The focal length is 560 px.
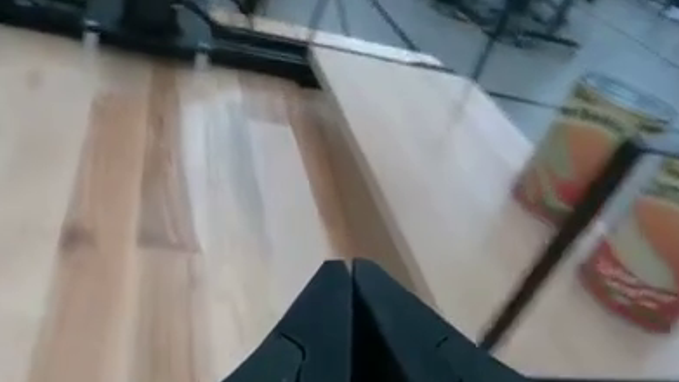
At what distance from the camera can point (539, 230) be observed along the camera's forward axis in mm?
422

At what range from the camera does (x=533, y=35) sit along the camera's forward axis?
4.330 m

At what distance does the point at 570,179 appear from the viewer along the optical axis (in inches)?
16.14

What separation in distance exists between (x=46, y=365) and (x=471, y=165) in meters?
0.346

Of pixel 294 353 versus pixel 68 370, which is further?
pixel 68 370

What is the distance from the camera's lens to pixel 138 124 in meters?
0.442

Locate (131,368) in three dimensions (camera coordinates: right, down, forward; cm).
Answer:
(-10.2, 8.7, 26.7)

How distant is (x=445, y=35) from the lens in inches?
147.61

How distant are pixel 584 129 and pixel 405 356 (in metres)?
0.368

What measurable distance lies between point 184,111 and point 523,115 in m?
2.902

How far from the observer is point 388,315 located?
0.265 ft

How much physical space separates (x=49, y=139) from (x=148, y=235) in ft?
0.384

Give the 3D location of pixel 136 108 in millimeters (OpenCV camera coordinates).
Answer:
(-171, -69, 461)

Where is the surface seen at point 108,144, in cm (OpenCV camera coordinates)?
(-17.2, -3.4, 40.6)

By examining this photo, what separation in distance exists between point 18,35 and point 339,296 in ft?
1.730

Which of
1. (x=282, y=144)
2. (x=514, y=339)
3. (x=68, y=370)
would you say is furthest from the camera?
(x=282, y=144)

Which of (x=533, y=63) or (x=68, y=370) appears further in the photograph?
(x=533, y=63)

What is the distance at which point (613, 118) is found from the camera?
386mm

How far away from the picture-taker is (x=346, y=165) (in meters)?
0.497

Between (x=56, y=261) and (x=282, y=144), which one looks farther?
(x=282, y=144)

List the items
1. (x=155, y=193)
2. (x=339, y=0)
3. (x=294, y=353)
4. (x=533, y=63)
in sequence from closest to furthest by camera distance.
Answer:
(x=294, y=353)
(x=155, y=193)
(x=339, y=0)
(x=533, y=63)

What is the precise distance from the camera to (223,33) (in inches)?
23.58

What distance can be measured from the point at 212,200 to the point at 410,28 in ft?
11.183
